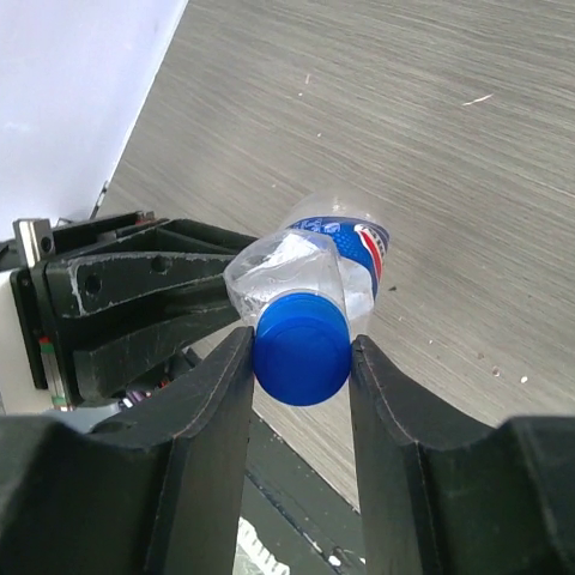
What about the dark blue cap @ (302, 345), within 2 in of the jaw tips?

Yes

